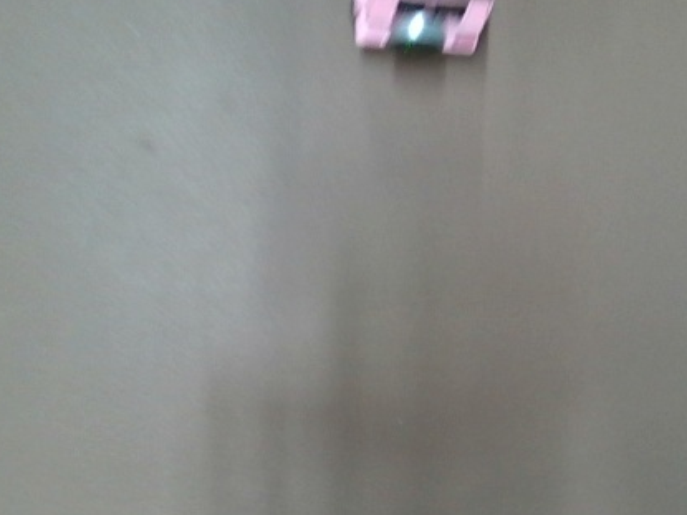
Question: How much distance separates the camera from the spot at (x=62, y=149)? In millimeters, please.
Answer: That's 267 millimeters.

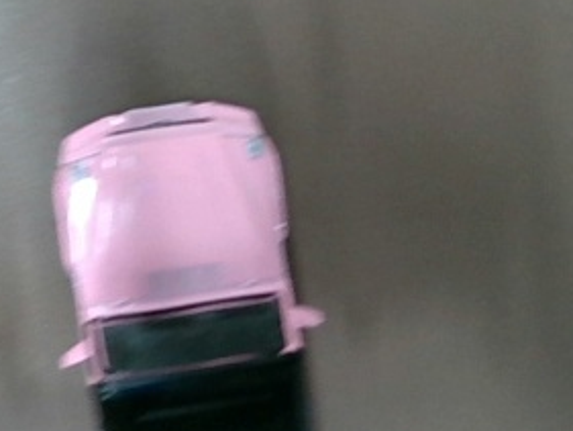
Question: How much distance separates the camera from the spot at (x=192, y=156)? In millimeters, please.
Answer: That's 169 millimeters.

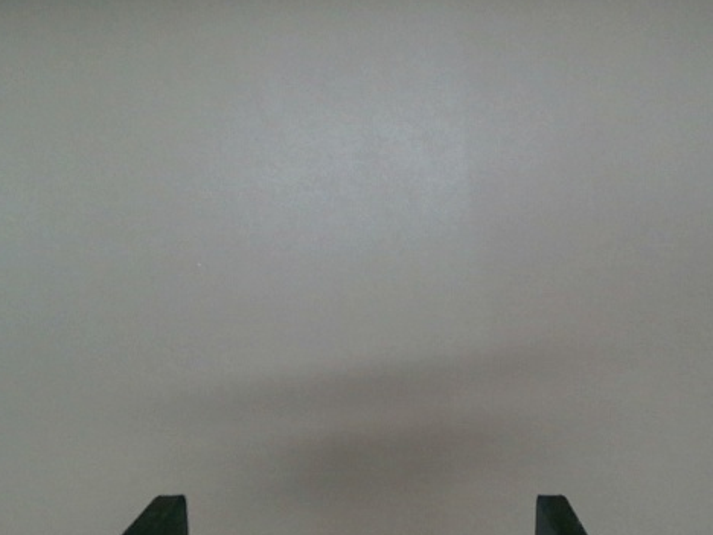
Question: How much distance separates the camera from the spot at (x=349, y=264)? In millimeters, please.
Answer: That's 584 millimeters.

